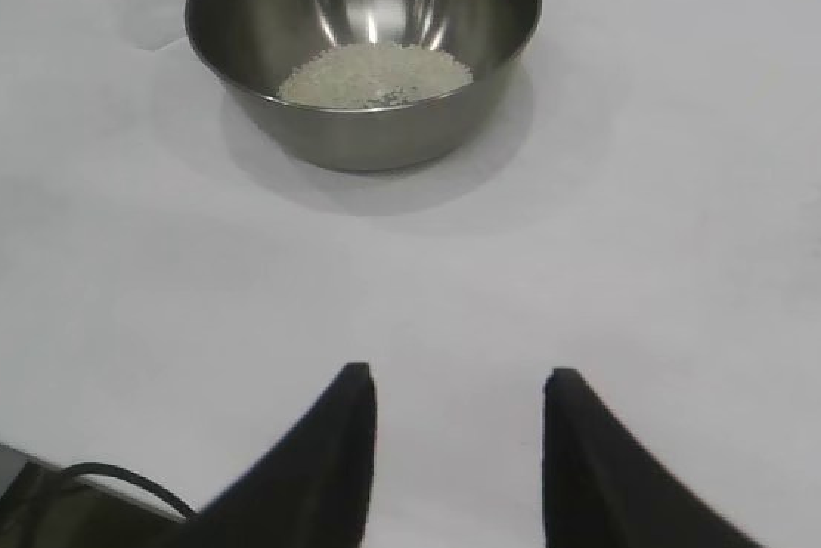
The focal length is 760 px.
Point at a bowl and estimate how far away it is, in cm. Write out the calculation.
Pixel: (366, 138)
Edge pixels: (188, 37), (530, 37)
Size in pixels = 530 - 188 = 342 px
Real size ≈ 16.5 cm
Depth = focal length * real size / size in pixels = 760 * 16.5 / 342 = 36.7 cm
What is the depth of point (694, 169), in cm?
40.9
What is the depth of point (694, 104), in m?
0.44
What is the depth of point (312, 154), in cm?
38.0
